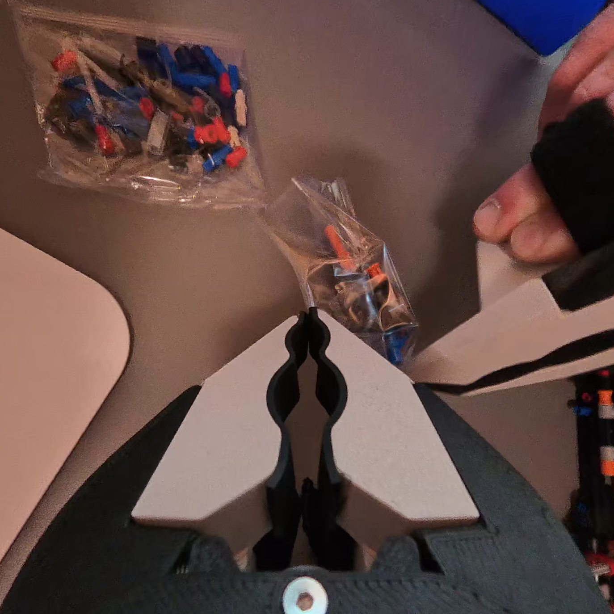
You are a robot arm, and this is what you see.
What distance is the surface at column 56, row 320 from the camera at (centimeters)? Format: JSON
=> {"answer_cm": 14.4}
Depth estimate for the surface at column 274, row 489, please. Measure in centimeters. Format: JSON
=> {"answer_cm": 6.5}
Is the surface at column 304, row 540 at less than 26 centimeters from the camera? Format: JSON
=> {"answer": true}
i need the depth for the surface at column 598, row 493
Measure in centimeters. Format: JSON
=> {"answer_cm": 19.6}
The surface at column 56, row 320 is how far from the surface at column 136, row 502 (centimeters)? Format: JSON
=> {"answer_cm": 11.1}
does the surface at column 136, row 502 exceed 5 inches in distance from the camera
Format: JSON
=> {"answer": false}
